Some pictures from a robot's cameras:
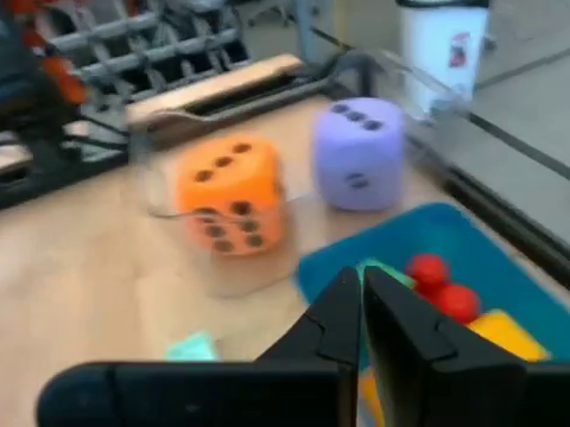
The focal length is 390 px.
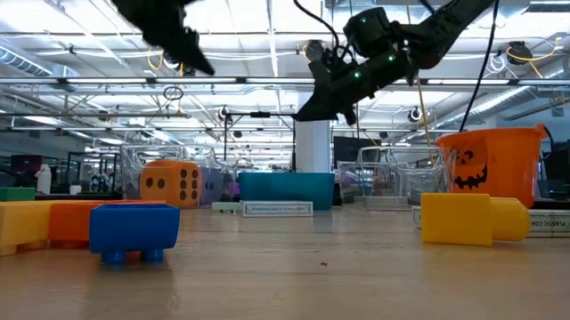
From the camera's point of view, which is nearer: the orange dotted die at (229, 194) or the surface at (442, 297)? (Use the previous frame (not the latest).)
The surface at (442, 297)

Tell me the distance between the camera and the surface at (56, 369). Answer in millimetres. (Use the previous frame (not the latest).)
Around 311 mm

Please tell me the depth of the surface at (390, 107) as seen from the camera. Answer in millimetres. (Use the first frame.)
Around 341 mm

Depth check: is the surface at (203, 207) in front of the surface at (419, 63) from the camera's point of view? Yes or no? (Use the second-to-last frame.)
Yes

